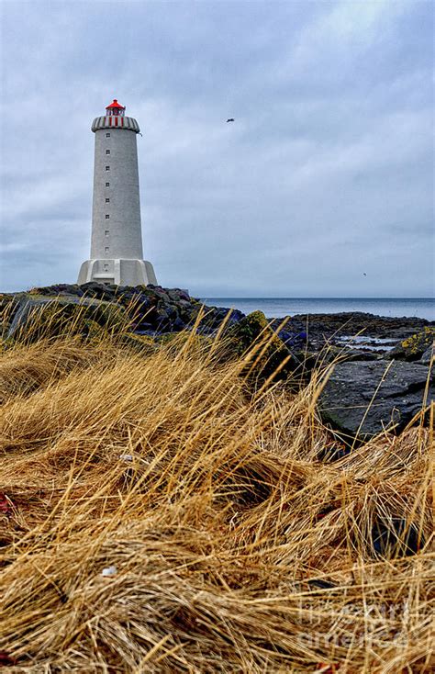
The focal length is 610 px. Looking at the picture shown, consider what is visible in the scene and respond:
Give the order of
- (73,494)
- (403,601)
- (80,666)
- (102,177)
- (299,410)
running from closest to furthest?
1. (80,666)
2. (403,601)
3. (73,494)
4. (299,410)
5. (102,177)

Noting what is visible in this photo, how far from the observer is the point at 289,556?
219 centimetres

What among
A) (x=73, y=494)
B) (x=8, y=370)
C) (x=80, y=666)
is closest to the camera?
(x=80, y=666)

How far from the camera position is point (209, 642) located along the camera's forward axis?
1645 millimetres

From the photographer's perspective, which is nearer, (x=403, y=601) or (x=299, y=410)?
(x=403, y=601)

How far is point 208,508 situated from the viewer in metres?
2.32

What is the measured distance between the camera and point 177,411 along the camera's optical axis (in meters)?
3.27

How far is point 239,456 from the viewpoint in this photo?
248cm

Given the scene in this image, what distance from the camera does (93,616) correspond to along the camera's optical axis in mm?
1646

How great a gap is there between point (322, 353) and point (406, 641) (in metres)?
4.42

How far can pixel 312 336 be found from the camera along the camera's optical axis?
19.8 meters

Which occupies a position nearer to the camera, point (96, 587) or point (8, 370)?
point (96, 587)

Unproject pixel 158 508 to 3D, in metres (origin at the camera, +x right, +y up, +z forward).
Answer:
(-0.23, -0.67, 2.37)

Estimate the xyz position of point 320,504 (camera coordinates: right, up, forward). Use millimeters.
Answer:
(423, -686, 2492)

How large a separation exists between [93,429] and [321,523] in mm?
1356

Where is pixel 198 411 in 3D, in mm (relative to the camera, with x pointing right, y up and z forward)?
(-108, -431, 3504)

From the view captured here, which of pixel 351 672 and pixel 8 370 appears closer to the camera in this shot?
pixel 351 672

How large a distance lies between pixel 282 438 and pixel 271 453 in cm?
59

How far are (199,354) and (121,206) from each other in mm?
19244

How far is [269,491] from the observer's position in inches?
113

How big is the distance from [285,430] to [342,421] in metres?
0.49

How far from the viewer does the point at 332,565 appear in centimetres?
222

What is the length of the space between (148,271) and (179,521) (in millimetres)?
22392
